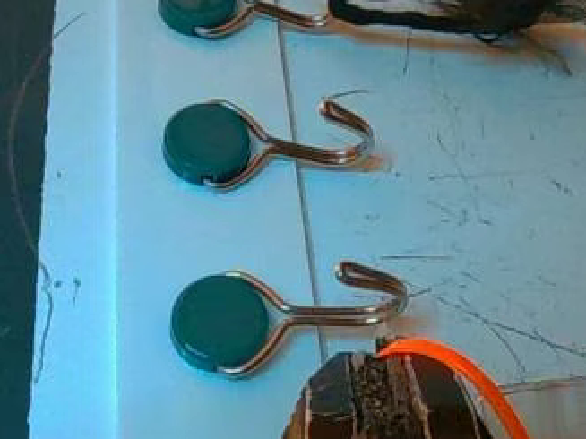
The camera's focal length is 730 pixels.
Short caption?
Green-based metal hooks on a pale surface
dist the spot at pixel column 223, row 305 to the hooks at column 257, row 316 (inches)?
0.3 inches
What's the distance to the hooks at column 257, row 316 from the camera position (inches)?
5.4 inches
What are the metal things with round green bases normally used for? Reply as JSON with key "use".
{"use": "hanging things up"}
What distance is there between the spot at pixel column 280, row 380 and the spot at pixel column 556, row 214 (inches)?
2.9 inches
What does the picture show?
Metal hooks with round green bases sit in a column on a pale, scratched surface, with a dark object and an orange strip at the bottom.
How far is the spot at pixel column 380, row 140 away from the spot at pixel column 368, row 137 (inches)?
0.2 inches
